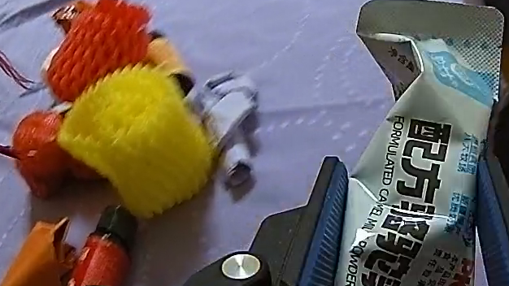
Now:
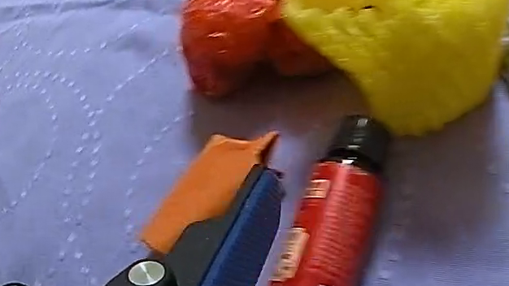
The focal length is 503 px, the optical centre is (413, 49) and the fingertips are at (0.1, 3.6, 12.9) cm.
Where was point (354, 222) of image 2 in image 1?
[102, 278]
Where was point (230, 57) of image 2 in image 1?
[39, 169]
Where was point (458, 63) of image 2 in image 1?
[150, 168]
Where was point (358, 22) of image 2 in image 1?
[86, 144]
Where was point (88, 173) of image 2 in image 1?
out of view
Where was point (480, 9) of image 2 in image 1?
[149, 131]
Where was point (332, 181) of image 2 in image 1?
[93, 252]
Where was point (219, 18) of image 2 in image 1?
[30, 141]
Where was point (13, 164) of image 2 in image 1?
out of view
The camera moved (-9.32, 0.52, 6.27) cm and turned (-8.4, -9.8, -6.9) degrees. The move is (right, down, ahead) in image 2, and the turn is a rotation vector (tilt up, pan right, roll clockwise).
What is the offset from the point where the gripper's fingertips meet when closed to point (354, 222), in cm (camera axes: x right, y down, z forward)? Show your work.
In image 1: (102, 278)
Lens distortion: too large to triangulate
Estimated depth ≈ 13.9 cm
Right of the camera ≈ -1.7 cm
Down from the camera ≈ 5.0 cm
From the fingertips = (right, down, depth) − fingertips = (-1.7, 5.0, 13.9) − (0.1, 3.6, 12.9) = (-1.8, 1.4, 1.0) cm
If I closed now, would that point be between the fingertips? maybe
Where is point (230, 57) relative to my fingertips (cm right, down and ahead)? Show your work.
In image 1: (39, 169)
Lens distortion: too large to triangulate
Estimated depth ≈ 17.9 cm
Right of the camera ≈ -6.8 cm
Down from the camera ≈ 0.3 cm
From the fingertips = (right, down, depth) − fingertips = (-6.8, 0.3, 17.9) − (0.1, 3.6, 12.9) = (-6.9, -3.3, 5.0) cm
If I closed now, would that point be between the fingertips? no
